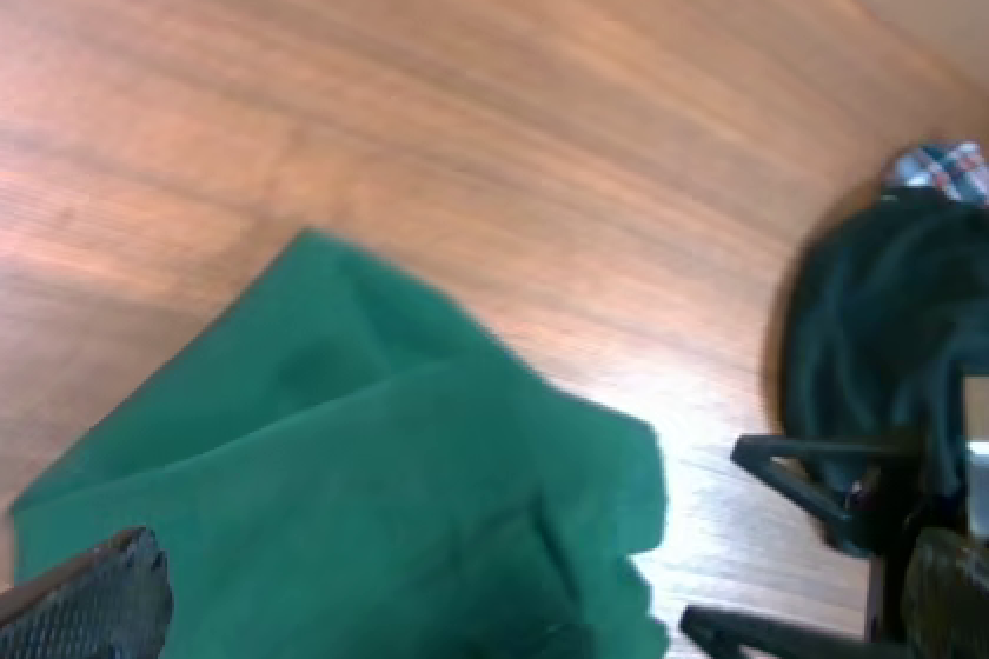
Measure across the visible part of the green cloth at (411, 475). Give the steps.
Physical size ≈ 31.3 cm
Endpoints: (43, 475), (660, 475)
Apparent size = 660 − 43 = 617 px
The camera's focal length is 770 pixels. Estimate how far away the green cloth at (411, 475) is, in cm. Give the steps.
Distance = focal length × physical size / apparent size = 770 × 31.3 / 617 = 39.1 cm
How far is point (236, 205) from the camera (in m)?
0.35
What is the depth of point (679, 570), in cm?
46.8
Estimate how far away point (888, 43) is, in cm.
64.7
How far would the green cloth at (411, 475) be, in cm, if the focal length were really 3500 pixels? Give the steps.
Distance = focal length × physical size / apparent size = 3500 × 31.3 / 617 = 177.6 cm
